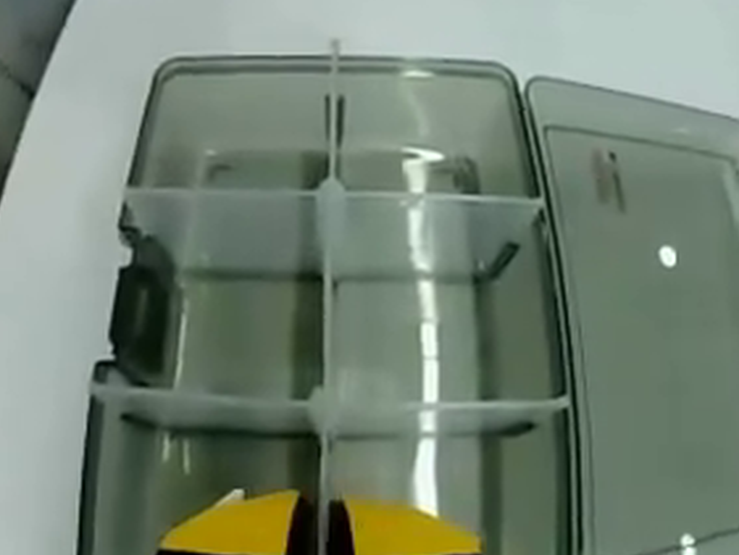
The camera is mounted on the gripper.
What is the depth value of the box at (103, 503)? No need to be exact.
About 12 centimeters from the camera.
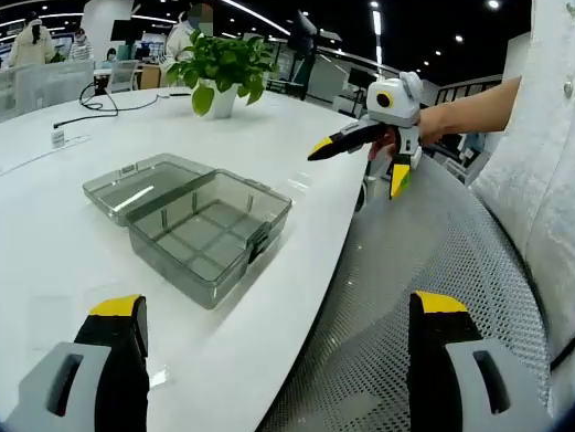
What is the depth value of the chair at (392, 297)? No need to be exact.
About 19 centimeters from the camera.
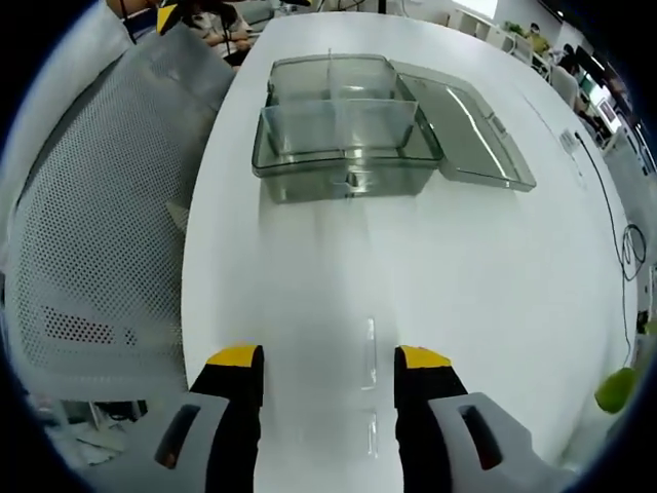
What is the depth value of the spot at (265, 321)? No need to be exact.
About 13 centimeters from the camera.
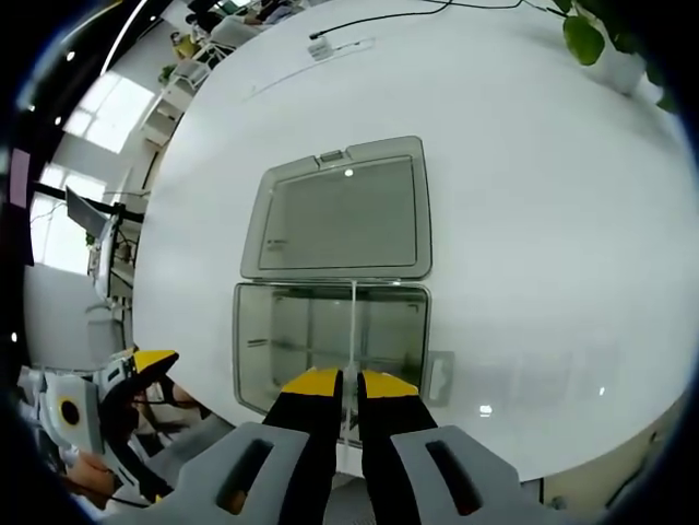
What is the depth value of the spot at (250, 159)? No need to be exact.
About 29 centimeters from the camera.
